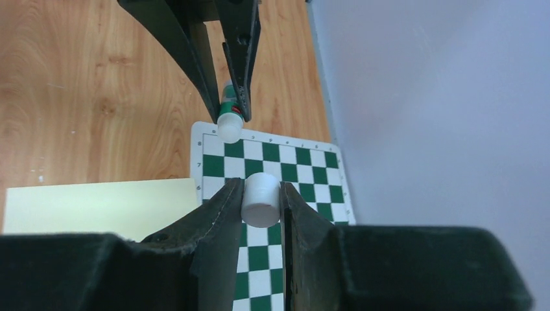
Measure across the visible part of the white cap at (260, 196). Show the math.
Physical size ~ 2.8 cm
Endpoints: (260, 172), (260, 227)
Size in the image = 227 - 172 = 55 px
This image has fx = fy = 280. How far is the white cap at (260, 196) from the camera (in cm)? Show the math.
Distance from the camera = focal length * physical size / size in the image = 280 * 2.8 / 55 = 14.3 cm
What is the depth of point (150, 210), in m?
0.388
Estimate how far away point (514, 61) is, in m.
0.370
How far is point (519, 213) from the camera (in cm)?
35.0
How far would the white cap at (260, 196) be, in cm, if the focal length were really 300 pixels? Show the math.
Distance from the camera = focal length * physical size / size in the image = 300 * 2.8 / 55 = 15.3 cm
